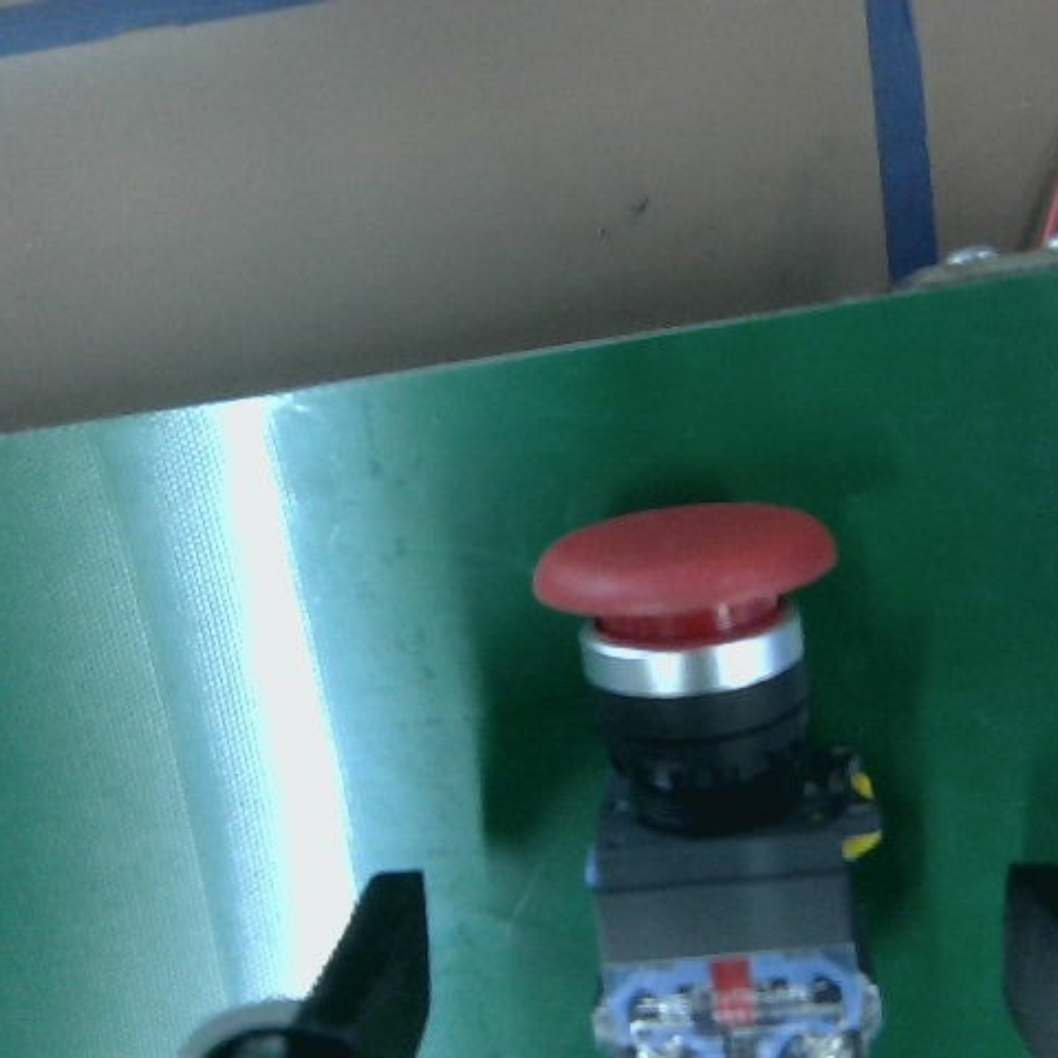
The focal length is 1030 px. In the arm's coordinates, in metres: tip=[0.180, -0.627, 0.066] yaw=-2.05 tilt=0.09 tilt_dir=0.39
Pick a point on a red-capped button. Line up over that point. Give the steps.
Red-capped button: pixel (671, 574)
Going straight down, the gripper lands at: (710, 898)
Gap right in the picture ≈ -0.004 m
Gap up in the picture ≈ 0.053 m
Picture right, in the arm's axes = (cos(yaw), sin(yaw)) = (cos(-2.05), sin(-2.05)) = (-0.461, -0.887)
Picture up, in the arm's axes = (-sin(yaw), cos(yaw)) = (0.887, -0.461)
Move = gap right * picture right + gap up * picture up = -0.004 * (-0.461, -0.887) + 0.053 * (0.887, -0.461) = (0.049, -0.021) m
Goal = tip + move = (0.180, -0.627) + (0.049, -0.021) = (0.229, -0.648) m
Length of the move = sqrt(0.049^2 + (-0.021)^2) = 0.053 m
Lined up to begin with (within 0.02 m)? 0.053 >= 0.02, so no
